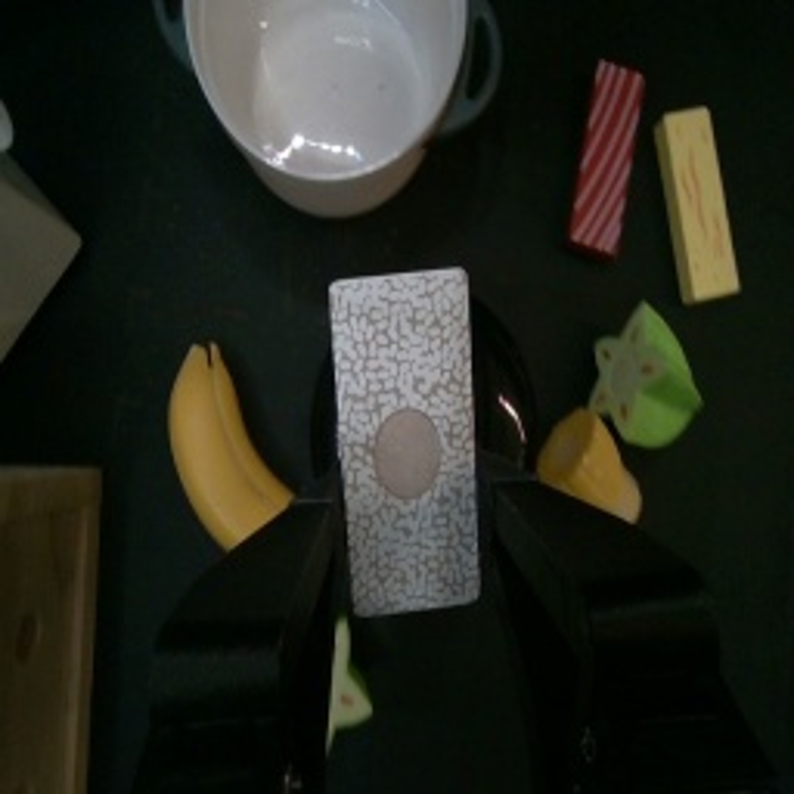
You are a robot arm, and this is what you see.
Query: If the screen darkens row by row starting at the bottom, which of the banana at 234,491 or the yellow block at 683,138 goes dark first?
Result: the banana
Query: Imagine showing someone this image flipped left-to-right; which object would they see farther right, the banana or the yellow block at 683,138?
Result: the banana
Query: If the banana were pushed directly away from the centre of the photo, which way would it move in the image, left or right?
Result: left
